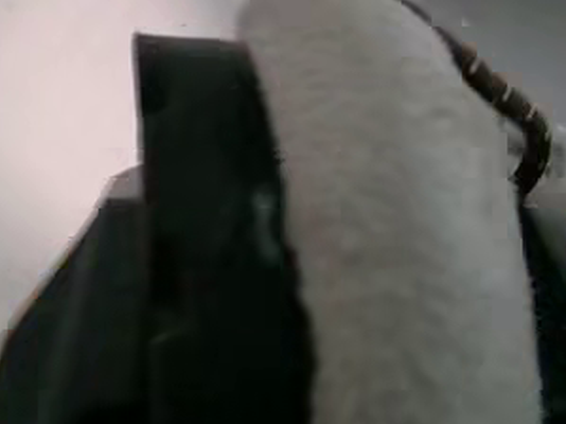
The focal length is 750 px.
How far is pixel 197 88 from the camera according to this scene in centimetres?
7.4

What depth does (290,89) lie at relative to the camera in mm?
68

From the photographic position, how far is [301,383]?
64 millimetres

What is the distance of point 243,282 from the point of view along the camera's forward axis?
63mm

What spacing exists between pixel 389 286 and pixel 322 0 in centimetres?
3.0

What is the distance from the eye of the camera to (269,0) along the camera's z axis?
0.078m

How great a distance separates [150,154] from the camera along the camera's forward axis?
0.237 ft

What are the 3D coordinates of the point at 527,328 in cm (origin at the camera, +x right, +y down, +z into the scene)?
(2.0, 0.9, 6.6)

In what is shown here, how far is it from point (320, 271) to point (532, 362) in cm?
2.0

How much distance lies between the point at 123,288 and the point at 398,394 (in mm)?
25

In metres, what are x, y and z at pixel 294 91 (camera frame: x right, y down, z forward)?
(0.001, -0.011, 0.068)

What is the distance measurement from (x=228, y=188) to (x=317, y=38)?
1.8cm

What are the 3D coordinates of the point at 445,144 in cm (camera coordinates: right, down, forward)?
(1.4, -0.6, 6.5)

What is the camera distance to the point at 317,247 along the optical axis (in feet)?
0.205

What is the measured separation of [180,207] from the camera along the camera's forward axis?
2.63 inches

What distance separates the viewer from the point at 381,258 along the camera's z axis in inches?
2.41

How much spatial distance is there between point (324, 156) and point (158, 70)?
0.087 feet
